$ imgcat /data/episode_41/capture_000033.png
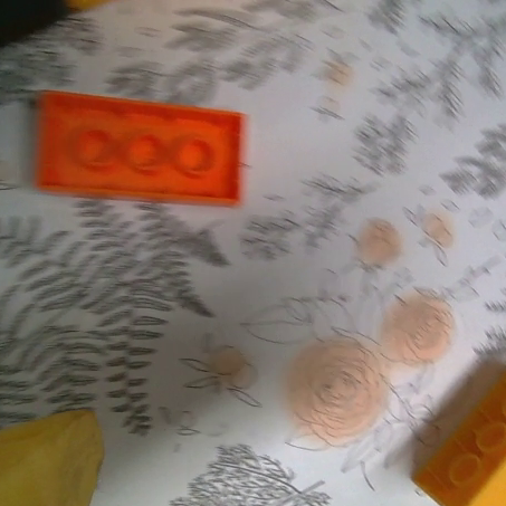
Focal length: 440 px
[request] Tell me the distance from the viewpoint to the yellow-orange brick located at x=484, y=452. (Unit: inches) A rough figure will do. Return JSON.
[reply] {"result_in": 6}
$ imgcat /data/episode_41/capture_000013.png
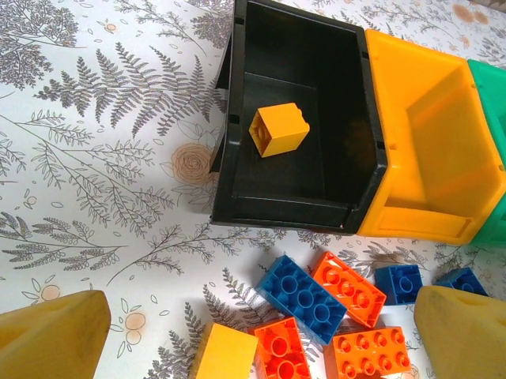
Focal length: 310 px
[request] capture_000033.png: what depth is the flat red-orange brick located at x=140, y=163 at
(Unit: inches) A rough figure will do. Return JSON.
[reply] {"result_in": 6}
